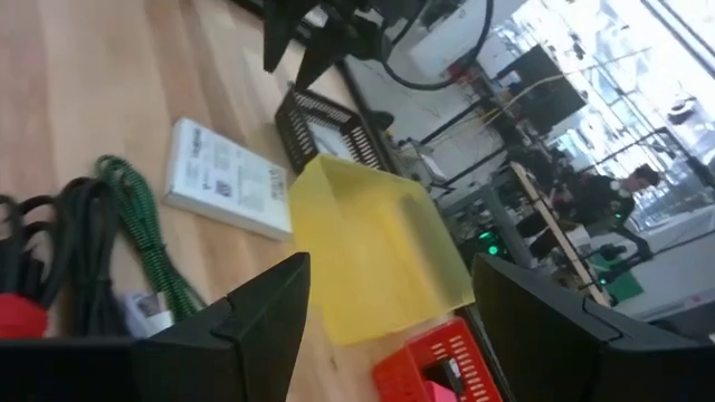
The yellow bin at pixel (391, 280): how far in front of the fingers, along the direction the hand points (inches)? I'd say 12.2 inches.
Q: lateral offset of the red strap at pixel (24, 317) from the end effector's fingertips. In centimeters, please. Looks like 15.8 centimeters left.
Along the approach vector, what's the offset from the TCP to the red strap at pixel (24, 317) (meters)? I'd say 0.035 meters.
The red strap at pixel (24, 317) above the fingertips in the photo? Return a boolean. False.
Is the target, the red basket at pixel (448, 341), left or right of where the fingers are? Right, that's it.
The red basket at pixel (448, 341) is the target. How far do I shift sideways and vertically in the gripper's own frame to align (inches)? It's 3.8 inches right and 10.1 inches down.
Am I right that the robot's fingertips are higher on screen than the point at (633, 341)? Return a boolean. True.
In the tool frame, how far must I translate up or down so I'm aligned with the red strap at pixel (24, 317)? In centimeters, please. It's 4.8 centimeters down.
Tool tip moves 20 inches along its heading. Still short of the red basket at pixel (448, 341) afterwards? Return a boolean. False
